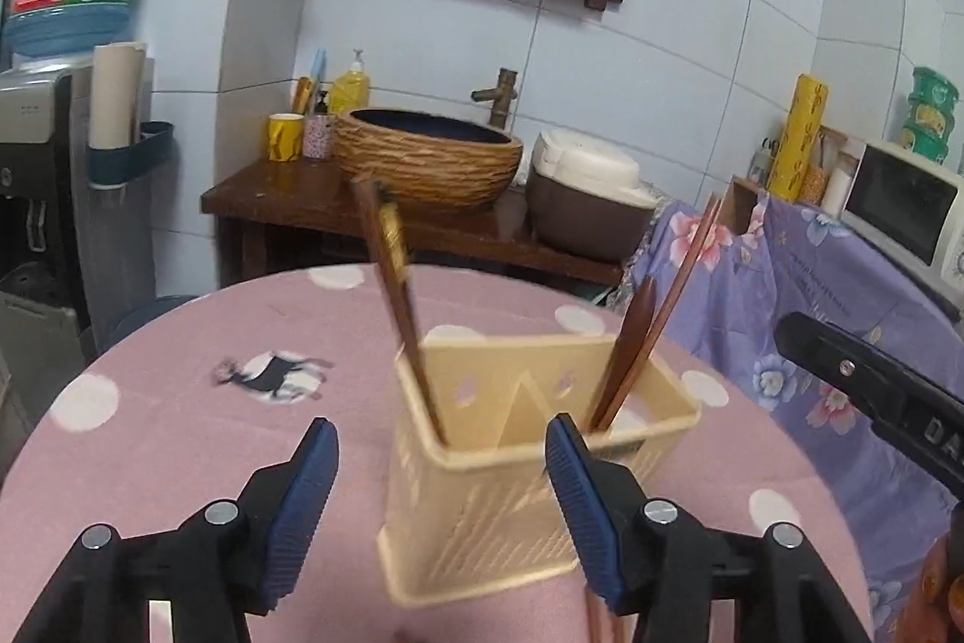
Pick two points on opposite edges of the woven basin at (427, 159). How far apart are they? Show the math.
Real size: about 34.8 cm
Edges: (333, 152), (516, 172)
Size in the image = sqrt((516 - 333)^2 + (172 - 152)^2) = 184 px
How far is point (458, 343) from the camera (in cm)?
21.5
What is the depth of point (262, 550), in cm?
6.4
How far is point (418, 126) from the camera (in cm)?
99.7
